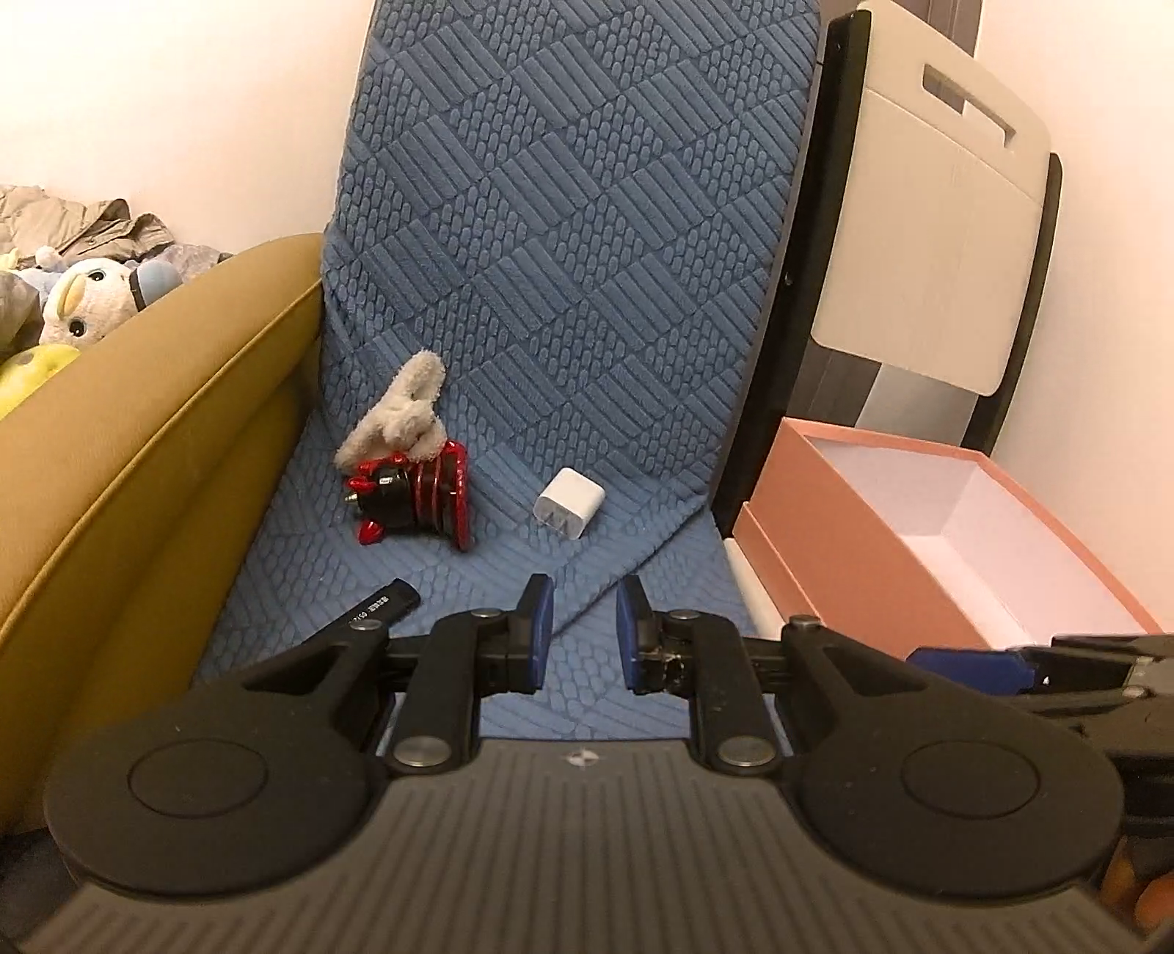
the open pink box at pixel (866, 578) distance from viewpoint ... 33 cm.
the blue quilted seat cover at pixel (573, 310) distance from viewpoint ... 42 cm.
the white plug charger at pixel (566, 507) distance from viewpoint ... 43 cm.
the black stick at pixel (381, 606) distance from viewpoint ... 32 cm.
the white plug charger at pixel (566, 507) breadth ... 4 cm.
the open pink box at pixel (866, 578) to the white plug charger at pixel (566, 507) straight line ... 23 cm.
